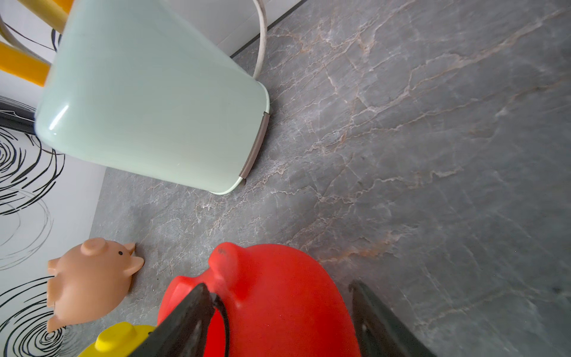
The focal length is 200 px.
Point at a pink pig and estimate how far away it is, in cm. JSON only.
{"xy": [88, 288], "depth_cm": 29.3}
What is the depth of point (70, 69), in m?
0.11
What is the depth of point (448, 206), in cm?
12.3
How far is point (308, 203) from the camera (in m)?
0.18
